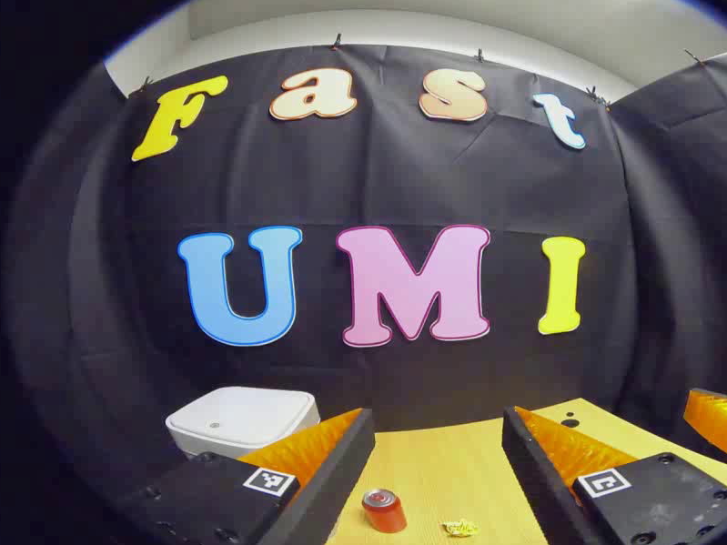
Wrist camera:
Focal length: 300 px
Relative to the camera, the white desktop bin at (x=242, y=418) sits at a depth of 35.4 centimetres.
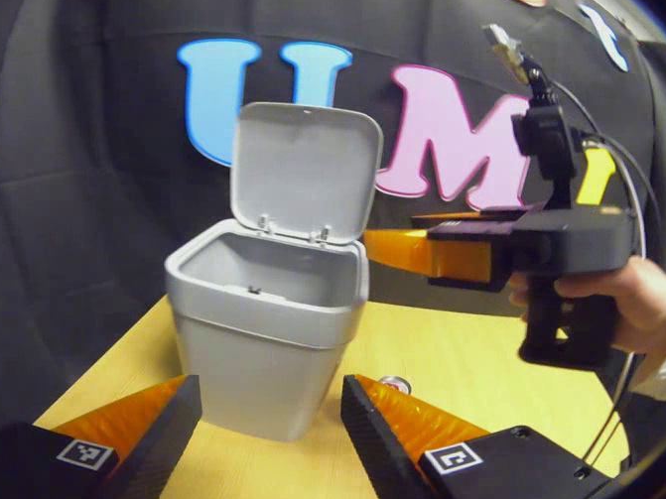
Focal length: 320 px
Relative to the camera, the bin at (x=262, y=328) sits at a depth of 28.3 centimetres.
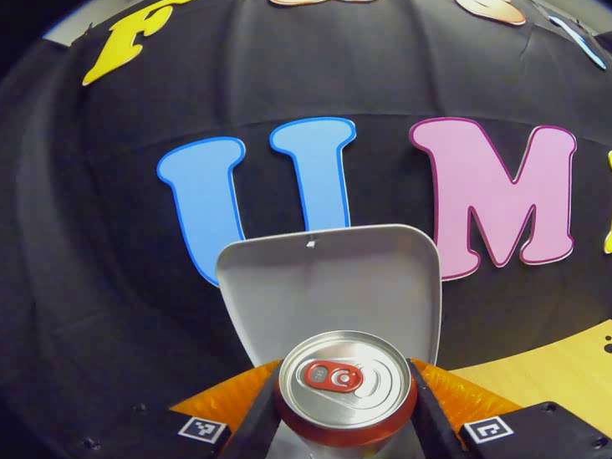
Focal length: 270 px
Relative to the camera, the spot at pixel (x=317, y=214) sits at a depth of 42.4 centimetres.
